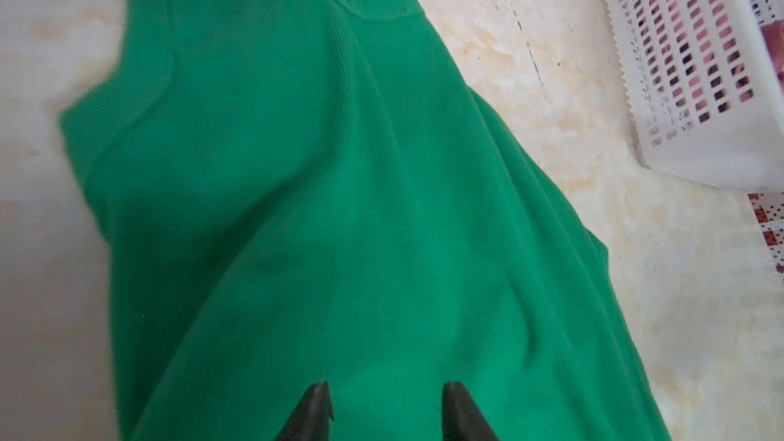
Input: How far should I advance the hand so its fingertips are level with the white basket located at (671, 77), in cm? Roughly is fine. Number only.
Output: 25
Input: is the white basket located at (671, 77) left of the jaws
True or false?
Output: False
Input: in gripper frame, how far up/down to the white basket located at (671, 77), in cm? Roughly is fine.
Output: up: 6
